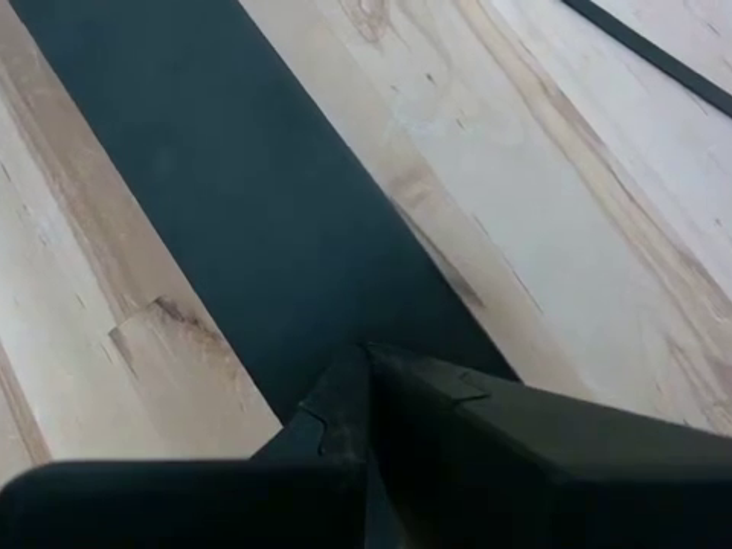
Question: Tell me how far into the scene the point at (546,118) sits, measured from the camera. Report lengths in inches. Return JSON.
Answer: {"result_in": 6.4}

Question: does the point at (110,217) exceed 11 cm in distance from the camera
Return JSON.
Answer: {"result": true}

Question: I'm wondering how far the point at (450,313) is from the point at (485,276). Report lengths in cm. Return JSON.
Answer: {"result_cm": 1.6}

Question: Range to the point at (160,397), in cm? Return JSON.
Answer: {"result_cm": 17.2}

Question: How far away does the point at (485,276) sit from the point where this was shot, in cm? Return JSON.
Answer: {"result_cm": 16.1}

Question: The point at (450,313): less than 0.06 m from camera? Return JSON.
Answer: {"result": false}

